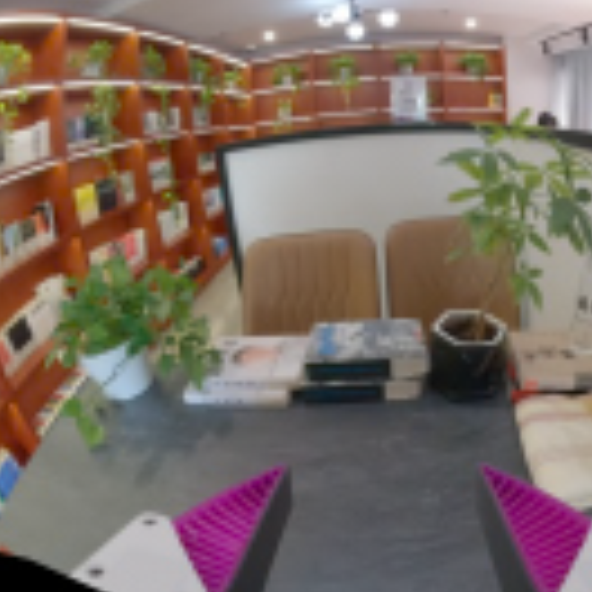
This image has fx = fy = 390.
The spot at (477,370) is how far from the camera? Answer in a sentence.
The spot at (477,370) appears at a camera distance of 570 mm.

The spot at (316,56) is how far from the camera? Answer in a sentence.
The spot at (316,56) appears at a camera distance of 4207 mm.

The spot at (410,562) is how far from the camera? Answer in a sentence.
The spot at (410,562) appears at a camera distance of 368 mm.

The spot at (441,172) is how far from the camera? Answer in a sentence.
The spot at (441,172) appears at a camera distance of 1488 mm.

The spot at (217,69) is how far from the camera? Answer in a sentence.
The spot at (217,69) appears at a camera distance of 3661 mm.

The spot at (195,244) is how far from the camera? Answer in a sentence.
The spot at (195,244) appears at a camera distance of 3727 mm.

